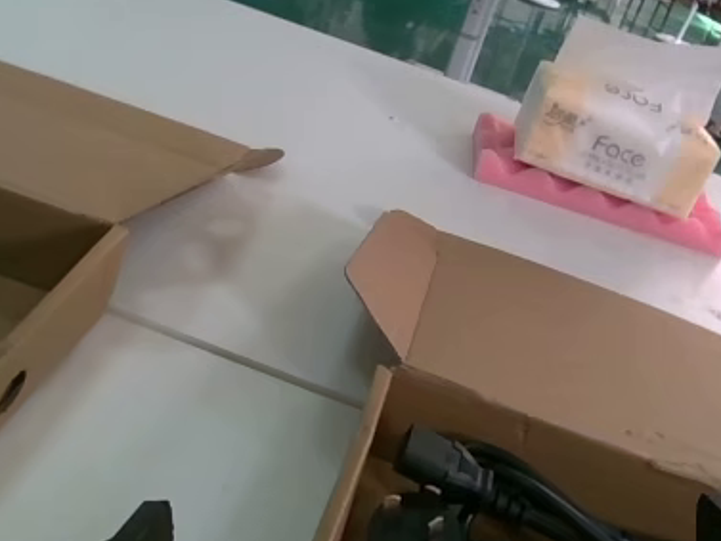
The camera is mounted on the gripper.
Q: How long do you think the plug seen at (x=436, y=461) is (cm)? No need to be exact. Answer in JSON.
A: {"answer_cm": 4}
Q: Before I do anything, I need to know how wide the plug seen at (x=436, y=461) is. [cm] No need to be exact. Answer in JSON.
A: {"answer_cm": 2}
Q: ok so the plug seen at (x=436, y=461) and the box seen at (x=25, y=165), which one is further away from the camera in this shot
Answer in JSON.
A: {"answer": "box"}
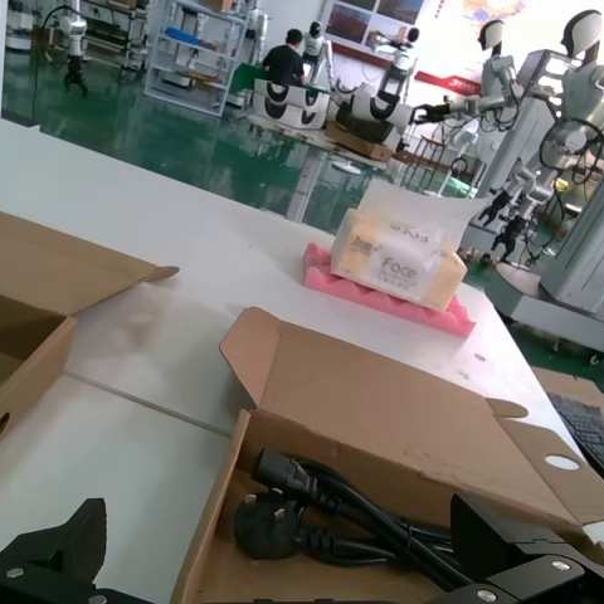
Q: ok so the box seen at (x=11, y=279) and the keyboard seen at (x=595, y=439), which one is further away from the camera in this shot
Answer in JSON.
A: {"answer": "keyboard"}
